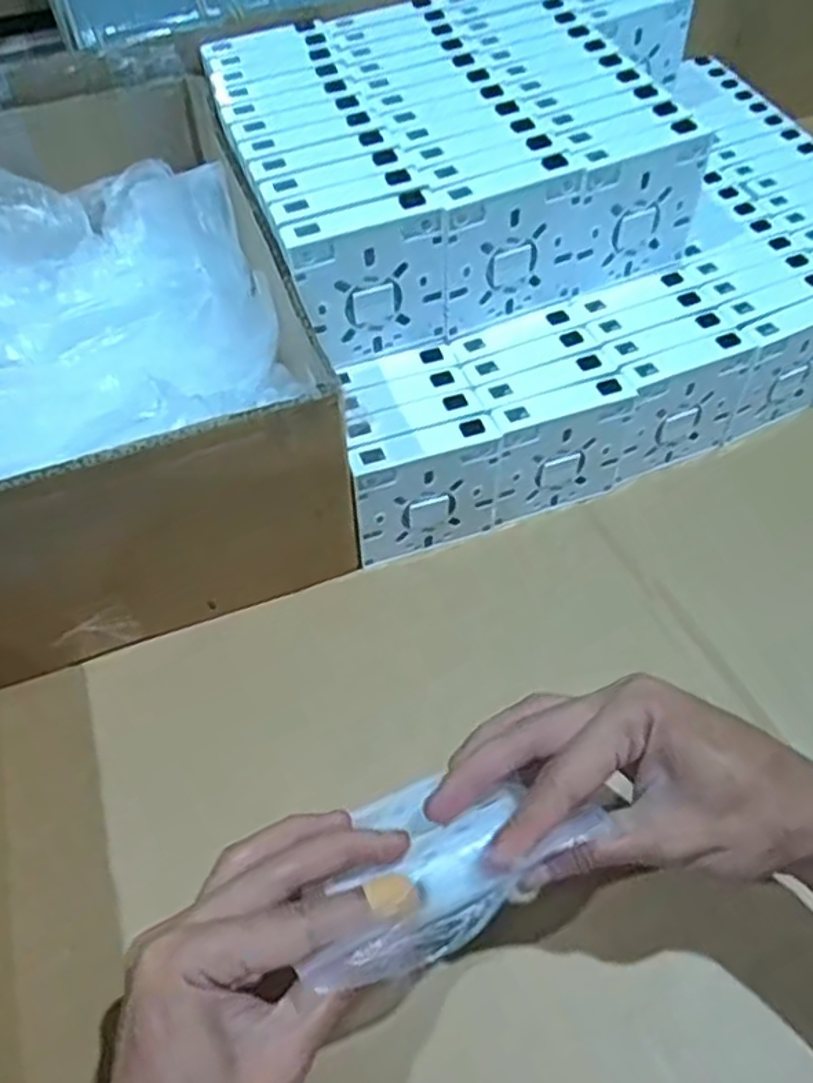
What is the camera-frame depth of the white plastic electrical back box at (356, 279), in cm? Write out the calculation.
Edge pixels: (294, 285), (445, 241)
True span across the view ≈ 8.8 cm
Apparent span = √((445 - 294)² + (285 - 241)²) = 157 px
Focal length ≈ 810 px
Depth = focal length · true span / apparent span = 810 · 8.8 / 157 = 45.4 cm
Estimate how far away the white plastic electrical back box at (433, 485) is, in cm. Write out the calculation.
Edge pixels: (355, 499), (495, 480)
True span across the view ≈ 8.3 cm
Apparent span = √((495 - 355)² + (499 - 480)²) = 141 px
Depth = focal length · true span / apparent span = 810 · 8.3 / 141 = 47.7 cm
